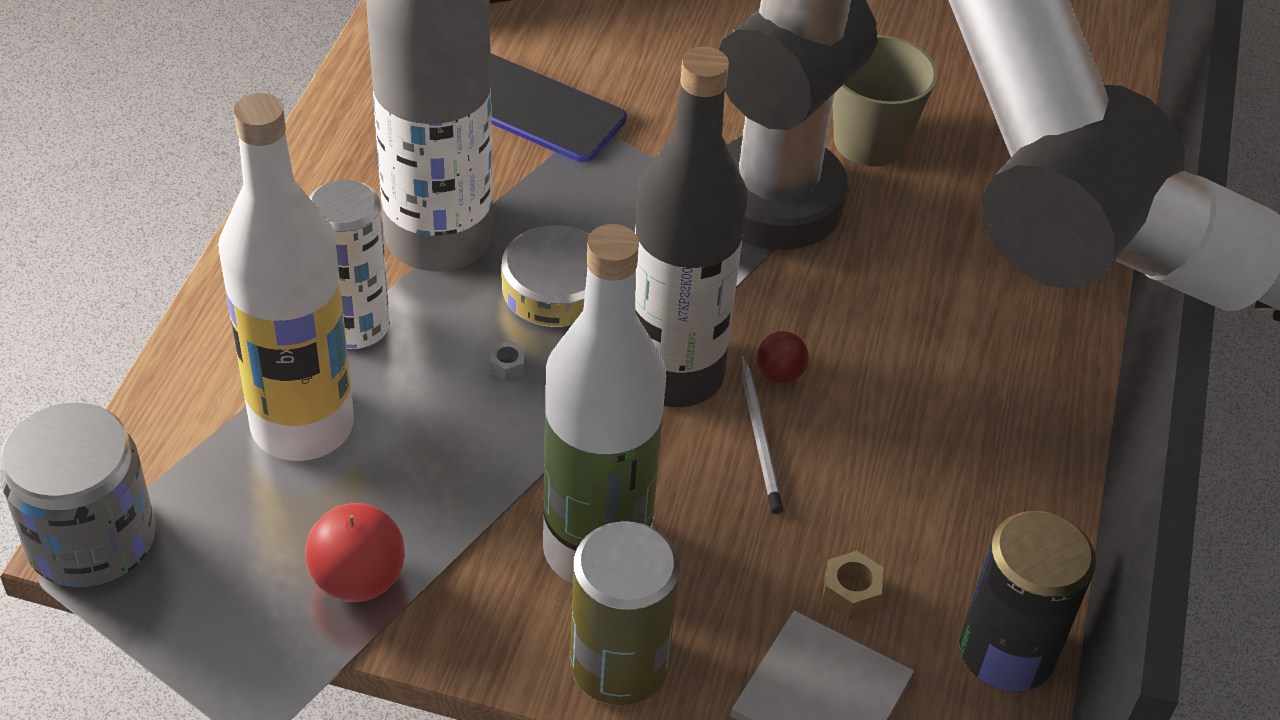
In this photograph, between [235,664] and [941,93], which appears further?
[941,93]

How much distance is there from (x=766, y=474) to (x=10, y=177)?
1449mm

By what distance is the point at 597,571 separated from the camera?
3.688 ft

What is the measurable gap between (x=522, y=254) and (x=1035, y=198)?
0.482 metres

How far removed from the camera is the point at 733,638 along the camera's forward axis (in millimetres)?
1241

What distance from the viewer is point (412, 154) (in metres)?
1.361

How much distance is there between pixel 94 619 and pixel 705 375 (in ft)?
1.522

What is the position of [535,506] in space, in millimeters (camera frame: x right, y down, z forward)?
(-75, 105, 1306)

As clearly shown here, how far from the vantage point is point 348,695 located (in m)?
1.910

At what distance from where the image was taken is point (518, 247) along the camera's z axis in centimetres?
142.5

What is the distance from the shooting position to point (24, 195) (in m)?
2.377

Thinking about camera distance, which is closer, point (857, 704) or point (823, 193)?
point (857, 704)

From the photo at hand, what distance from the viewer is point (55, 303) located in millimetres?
2255

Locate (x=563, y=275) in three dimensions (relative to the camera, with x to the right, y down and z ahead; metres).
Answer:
(-0.059, -0.065, 1.407)

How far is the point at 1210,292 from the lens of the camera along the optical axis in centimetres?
112.1

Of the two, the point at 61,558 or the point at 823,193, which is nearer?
the point at 61,558

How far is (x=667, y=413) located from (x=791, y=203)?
22.1 centimetres
